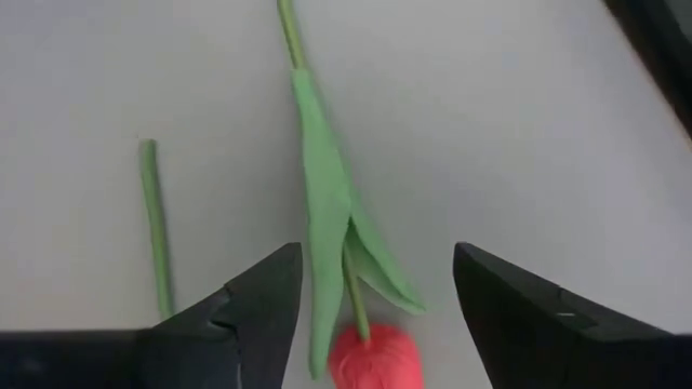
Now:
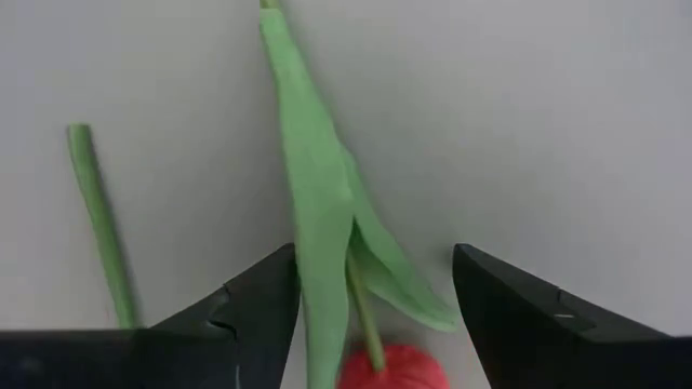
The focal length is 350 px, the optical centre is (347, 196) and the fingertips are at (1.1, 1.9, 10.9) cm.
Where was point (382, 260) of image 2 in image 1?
[372, 254]
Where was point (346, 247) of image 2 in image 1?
[342, 243]
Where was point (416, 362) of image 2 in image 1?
[393, 335]
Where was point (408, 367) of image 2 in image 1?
[388, 340]
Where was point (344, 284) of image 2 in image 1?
[340, 274]
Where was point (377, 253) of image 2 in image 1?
[369, 248]
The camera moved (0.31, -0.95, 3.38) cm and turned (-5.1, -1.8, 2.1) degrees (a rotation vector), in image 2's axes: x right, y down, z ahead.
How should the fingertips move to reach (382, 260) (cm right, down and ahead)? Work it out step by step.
Same point in image 1: (372, 254)
Lens distortion: small
Without the rotation = (372, 254) rotated by (5.1, 1.8, -2.1) degrees = (384, 221)
Shift in y = 221 - 260 = -39 px
Pixels from centre = 221 - 196 = 25 px
Depth = (focal length * move down - pixels from centre * move ahead) / shift = (350 * (-0.95) - 25 * 3.38) / (-39) = (-332.5 - 84.5) / (-39) = -417 / (-39) = 10.7 cm
Right of the camera = (x - centre x) * depth / focal length = (382 - 347) * 10.7 / 350 = 1.1 cm
Down from the camera = (y - centre y) * depth / focal length = (260 - 196) * 10.7 / 350 = 2.0 cm
From the fingertips = (right, down, depth) - fingertips = (1.1, 2.0, 10.7) - (1.1, 1.9, 10.9) = (0.0, 0.1, -0.2) cm
If I closed now, would that point be between the fingertips? yes
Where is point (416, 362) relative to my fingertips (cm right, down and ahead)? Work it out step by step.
Same point in image 1: (393, 335)
Lens distortion: small
Without the rotation = (393, 335) rotated by (5.1, 1.8, -2.1) degrees = (407, 299)
Shift in y = 299 - 362 = -63 px
Pixels from centre = 299 - 196 = 103 px
Depth = (focal length * move down - pixels from centre * move ahead) / shift = (350 * (-0.95) - 103 * 3.38) / (-63) = (-332.5 - 348.14) / (-63) = -680.64 / (-63) = 10.8 cm
Right of the camera = (x - centre x) * depth / focal length = (416 - 347) * 10.8 / 350 = 2.1 cm
Down from the camera = (y - centre y) * depth / focal length = (362 - 196) * 10.8 / 350 = 5.1 cm
From the fingertips = (right, down, depth) - fingertips = (2.1, 5.1, 10.8) - (1.1, 1.9, 10.9) = (1.0, 3.2, -0.1) cm
If I closed now, would that point be between the fingertips? no
